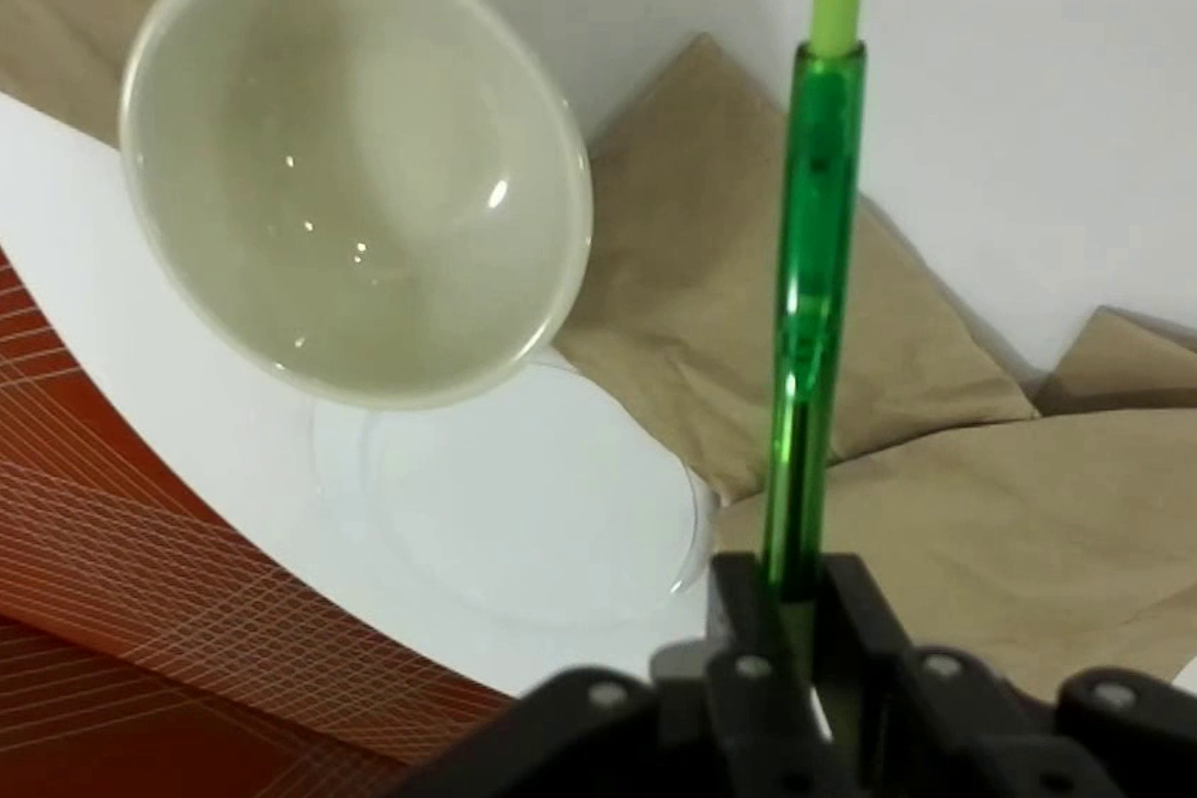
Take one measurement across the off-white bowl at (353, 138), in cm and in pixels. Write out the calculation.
Physical size ≈ 12.8 cm
Edges: (134, 204), (590, 204)
Apparent size = 590 - 134 = 456 px
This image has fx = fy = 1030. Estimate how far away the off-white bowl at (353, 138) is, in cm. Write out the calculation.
Depth = focal length × physical size / apparent size = 1030 × 12.8 / 456 = 28.9 cm
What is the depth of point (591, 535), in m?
0.406
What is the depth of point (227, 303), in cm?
30.7
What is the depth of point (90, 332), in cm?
39.6
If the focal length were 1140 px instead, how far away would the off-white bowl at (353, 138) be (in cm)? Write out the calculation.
Depth = focal length × physical size / apparent size = 1140 × 12.8 / 456 = 32.0 cm
